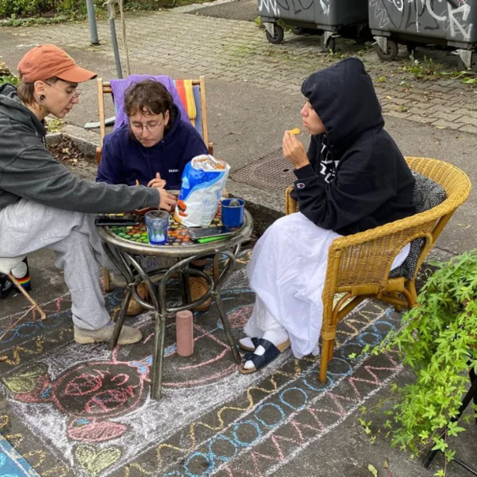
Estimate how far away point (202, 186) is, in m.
3.365
